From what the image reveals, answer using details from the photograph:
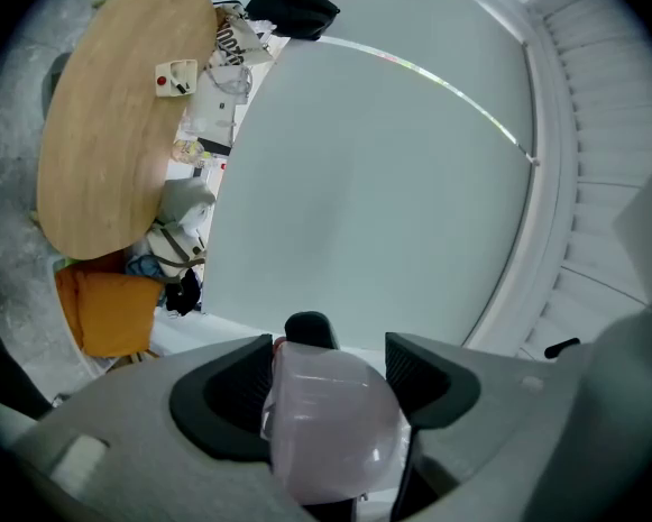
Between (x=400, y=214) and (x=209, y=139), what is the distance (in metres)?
1.06

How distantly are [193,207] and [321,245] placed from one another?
2.091ft

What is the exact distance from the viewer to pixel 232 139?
675mm

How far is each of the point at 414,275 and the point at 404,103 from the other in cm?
100.0

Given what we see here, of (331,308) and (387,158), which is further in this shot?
(331,308)

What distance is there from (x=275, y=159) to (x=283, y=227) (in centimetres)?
33.6

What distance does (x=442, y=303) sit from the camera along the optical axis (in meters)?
1.00

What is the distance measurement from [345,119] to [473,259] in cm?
118.1

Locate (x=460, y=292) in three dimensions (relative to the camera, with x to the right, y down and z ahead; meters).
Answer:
(0.941, 0.233, 0.983)

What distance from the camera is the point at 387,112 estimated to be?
68.0 cm

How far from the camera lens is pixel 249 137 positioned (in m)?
0.69

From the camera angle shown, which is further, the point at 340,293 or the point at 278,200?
the point at 340,293

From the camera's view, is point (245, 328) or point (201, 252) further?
point (245, 328)

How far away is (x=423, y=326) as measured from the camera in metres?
1.03

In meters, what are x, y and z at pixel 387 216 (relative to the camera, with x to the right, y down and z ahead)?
(0.320, -0.234, 0.828)

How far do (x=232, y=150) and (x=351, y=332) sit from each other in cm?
122.0

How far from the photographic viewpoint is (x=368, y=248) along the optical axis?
2.850ft

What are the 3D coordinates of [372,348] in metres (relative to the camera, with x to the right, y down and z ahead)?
(0.304, 0.597, 1.056)

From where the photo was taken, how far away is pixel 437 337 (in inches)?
42.37

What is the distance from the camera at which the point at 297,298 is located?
923 millimetres

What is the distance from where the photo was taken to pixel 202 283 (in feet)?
2.85
